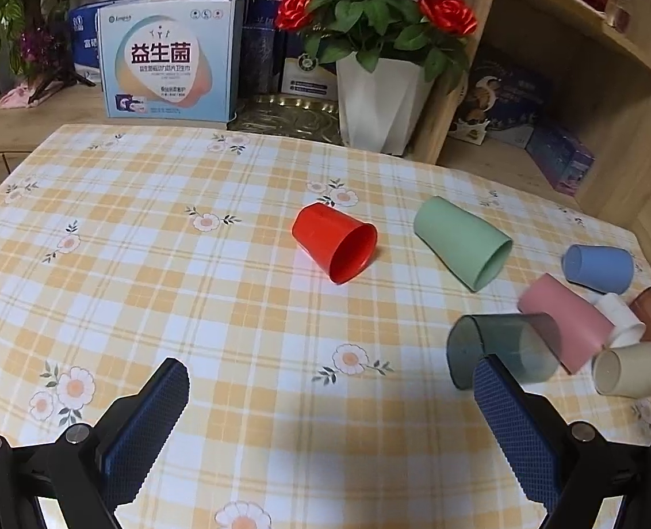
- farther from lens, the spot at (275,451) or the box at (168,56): the box at (168,56)
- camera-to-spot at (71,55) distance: 24.9 inches
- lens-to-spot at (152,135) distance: 19.6 inches
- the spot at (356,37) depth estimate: 16.5 inches
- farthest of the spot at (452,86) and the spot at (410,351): the spot at (452,86)
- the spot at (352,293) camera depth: 13.7 inches
